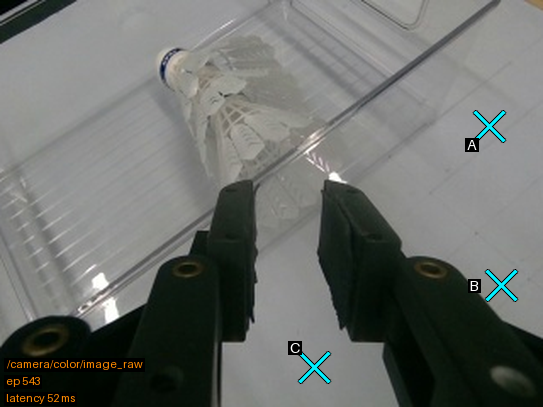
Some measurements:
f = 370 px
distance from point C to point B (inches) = 3.8
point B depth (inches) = 7.0
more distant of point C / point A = point A
